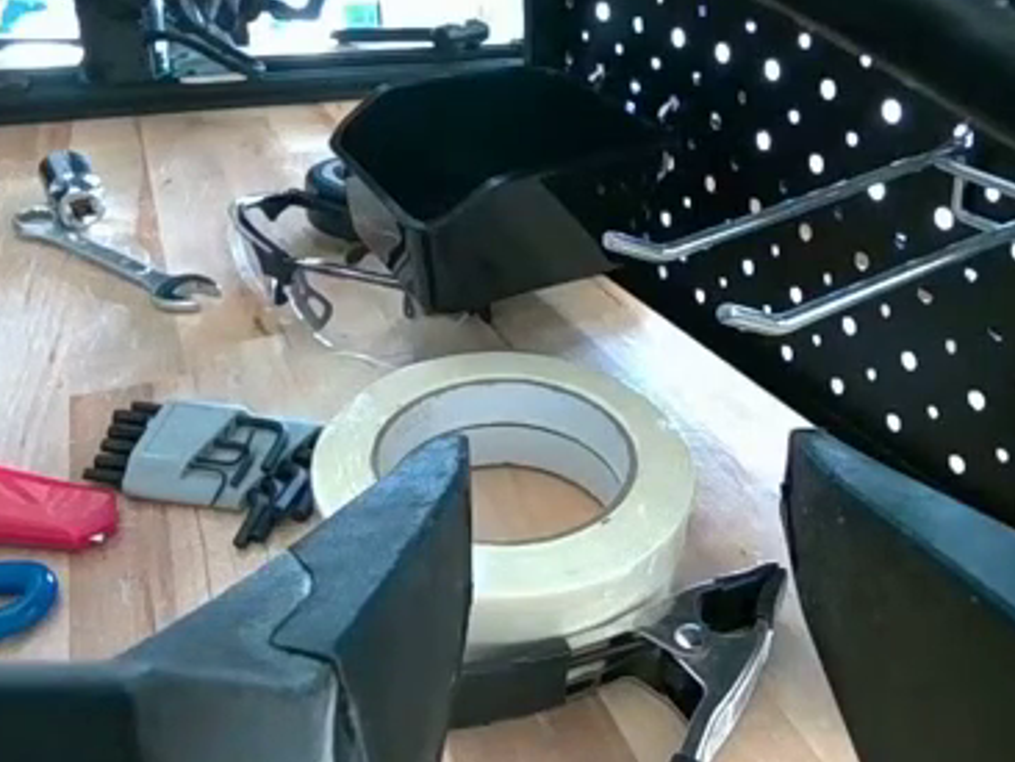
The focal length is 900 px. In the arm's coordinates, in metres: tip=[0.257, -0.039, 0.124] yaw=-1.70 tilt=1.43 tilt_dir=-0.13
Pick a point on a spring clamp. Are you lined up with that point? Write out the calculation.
Spring clamp: pixel (703, 624)
Where the gripper would land if lowered vertically: below the image
Offset right in the image: about 0.038 m
Offset up in the image: about 0.098 m
Image right, in the arm's axes = (cos(yaw), sin(yaw)) = (cos(-1.70), sin(-1.70)) = (-0.129, -0.992)
Image up, in the arm's axes = (-sin(yaw), cos(yaw)) = (0.992, -0.129)
Move = offset right * image right + offset up * image up = 0.038 * (-0.129, -0.992) + 0.098 * (0.992, -0.129) = (0.092, -0.050) m
Target = tip + move = (0.257, -0.039) + (0.092, -0.050) = (0.349, -0.089) m
Distance to move = sqrt(0.092^2 + (-0.050)^2) = 0.105 m
Lined up (within 0.02 m)? 0.105 >= 0.02, so no
